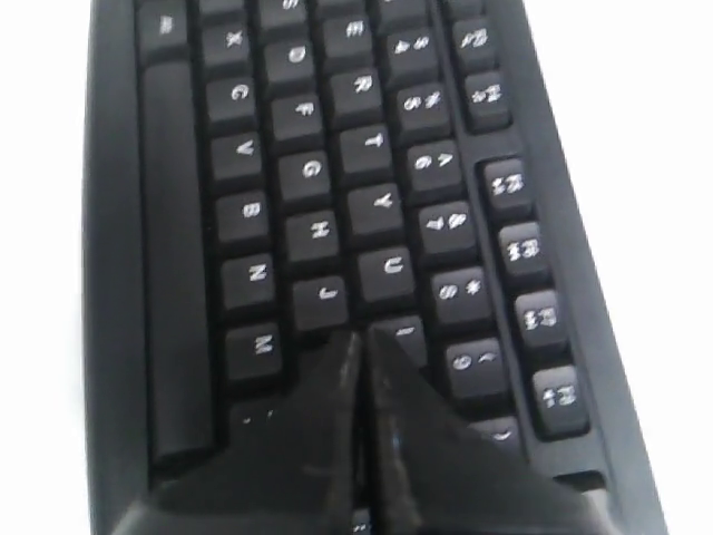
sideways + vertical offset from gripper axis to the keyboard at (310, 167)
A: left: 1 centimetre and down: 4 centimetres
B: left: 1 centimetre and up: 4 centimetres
B: left: 1 centimetre and up: 4 centimetres
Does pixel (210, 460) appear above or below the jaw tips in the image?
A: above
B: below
B: below
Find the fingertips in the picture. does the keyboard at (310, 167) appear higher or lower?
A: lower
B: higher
B: higher
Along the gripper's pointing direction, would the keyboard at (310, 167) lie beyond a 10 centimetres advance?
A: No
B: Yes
A: No
